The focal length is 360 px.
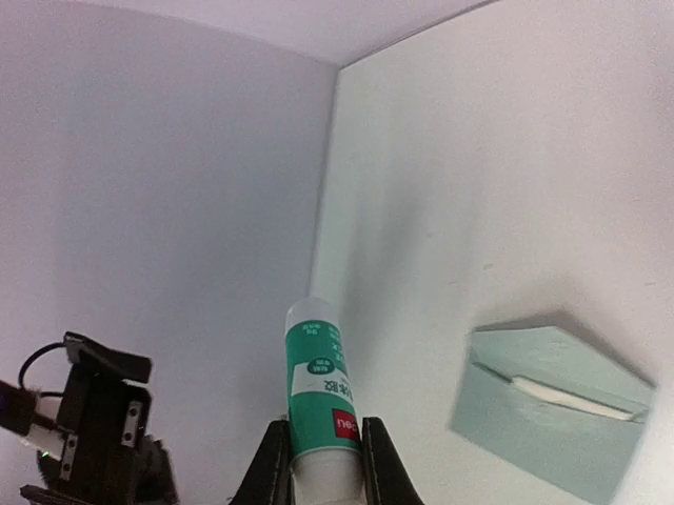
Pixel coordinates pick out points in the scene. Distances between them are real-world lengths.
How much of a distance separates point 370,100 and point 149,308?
521 millimetres

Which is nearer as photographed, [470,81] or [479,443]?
[479,443]

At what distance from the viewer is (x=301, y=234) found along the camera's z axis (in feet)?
2.331

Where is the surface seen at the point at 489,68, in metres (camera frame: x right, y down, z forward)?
(0.195, -0.225, 0.375)

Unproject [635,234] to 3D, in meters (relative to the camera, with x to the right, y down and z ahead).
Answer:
(0.266, -0.017, 0.237)

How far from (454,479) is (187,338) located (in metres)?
0.492

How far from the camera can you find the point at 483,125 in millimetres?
385

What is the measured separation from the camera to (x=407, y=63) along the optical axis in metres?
0.501

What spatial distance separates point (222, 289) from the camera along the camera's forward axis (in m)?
0.637

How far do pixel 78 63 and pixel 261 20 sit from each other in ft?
1.058

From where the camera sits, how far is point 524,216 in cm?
33.9

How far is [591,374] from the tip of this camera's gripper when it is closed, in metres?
0.299

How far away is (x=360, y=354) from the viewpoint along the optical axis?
21.89 inches

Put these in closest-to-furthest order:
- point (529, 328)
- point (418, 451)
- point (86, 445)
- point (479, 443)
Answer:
point (86, 445)
point (529, 328)
point (479, 443)
point (418, 451)

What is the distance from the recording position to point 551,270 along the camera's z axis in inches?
12.19

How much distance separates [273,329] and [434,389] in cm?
37.0

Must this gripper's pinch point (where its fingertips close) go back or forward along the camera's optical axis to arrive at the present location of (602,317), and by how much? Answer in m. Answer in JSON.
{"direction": "forward", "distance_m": 0.165}

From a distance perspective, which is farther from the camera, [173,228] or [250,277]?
[250,277]

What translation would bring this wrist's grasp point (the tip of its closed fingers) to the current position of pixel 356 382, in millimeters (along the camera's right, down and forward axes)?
(44, 156, 464)

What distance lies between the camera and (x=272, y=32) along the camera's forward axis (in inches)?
22.44

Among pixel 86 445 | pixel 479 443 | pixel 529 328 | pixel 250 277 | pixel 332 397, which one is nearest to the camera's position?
pixel 332 397

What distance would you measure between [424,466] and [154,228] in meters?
0.552

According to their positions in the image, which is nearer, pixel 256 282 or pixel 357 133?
pixel 357 133

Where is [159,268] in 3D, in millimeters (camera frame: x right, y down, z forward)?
(-289, 27, 570)

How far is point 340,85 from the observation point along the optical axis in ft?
2.173

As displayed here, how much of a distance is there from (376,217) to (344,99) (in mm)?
260

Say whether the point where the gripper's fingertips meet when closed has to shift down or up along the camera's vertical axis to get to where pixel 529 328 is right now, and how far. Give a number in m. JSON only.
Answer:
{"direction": "down", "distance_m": 0.025}
